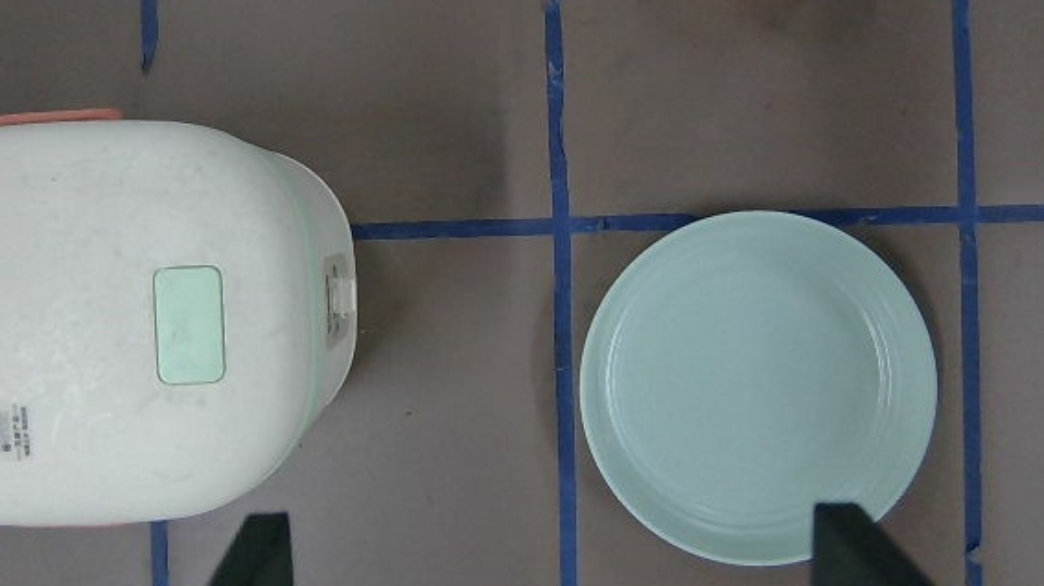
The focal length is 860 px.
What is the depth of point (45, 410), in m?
0.328
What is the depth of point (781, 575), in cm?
50.6
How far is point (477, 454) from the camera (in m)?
0.513
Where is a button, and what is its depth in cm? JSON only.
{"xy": [190, 306], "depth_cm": 32.8}
